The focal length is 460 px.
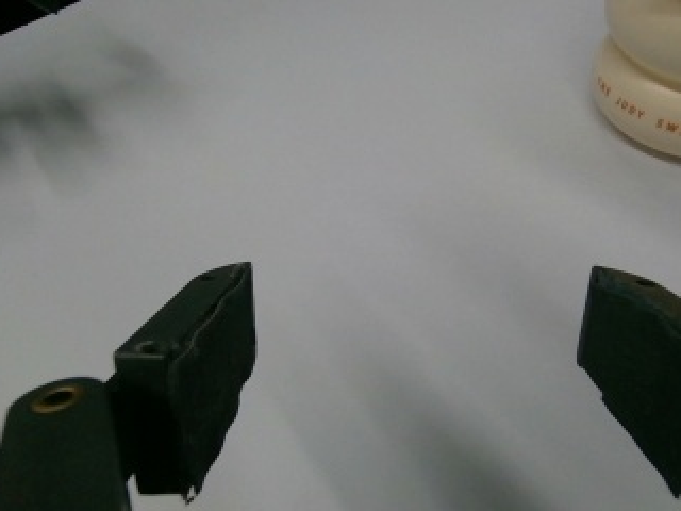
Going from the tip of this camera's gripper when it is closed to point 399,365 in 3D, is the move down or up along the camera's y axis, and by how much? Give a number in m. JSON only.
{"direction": "down", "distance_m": 0.032}

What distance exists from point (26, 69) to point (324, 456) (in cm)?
44.3

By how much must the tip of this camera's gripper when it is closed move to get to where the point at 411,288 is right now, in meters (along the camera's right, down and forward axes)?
(0.011, 0.006, 0.067)

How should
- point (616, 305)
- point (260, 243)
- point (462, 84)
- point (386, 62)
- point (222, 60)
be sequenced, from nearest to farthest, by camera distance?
point (616, 305) < point (260, 243) < point (462, 84) < point (386, 62) < point (222, 60)

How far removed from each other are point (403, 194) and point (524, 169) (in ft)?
0.18

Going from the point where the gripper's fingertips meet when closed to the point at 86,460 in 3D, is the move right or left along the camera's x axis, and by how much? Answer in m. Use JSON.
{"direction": "left", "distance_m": 0.045}

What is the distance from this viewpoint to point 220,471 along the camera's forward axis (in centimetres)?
15.5

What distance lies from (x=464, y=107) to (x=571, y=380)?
0.495 feet

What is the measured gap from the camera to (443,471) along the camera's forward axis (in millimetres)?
136

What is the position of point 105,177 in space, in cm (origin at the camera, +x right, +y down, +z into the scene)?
(-13.9, -4.6, 28.4)

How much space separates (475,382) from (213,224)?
0.478 ft

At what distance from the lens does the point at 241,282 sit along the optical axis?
9.2cm

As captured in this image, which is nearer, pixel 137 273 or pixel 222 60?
pixel 137 273

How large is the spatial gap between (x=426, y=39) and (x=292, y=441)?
0.25 metres

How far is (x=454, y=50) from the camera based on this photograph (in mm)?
272

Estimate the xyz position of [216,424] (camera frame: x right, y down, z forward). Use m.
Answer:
(-0.021, 0.028, 0.079)

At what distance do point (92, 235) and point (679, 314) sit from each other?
260 mm

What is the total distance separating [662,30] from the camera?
0.15 meters

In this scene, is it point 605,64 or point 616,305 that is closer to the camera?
point 616,305

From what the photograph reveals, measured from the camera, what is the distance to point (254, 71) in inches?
12.47

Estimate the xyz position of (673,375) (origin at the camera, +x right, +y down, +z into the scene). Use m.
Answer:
(0.052, 0.019, 0.068)

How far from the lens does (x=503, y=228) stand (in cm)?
18.3

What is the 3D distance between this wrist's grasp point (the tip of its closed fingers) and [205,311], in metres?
0.05

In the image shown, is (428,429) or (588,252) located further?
(588,252)

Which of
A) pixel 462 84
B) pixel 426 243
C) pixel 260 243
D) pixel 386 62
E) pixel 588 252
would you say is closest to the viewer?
pixel 588 252

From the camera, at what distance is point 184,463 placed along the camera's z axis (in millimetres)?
69

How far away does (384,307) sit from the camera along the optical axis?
17.6 cm
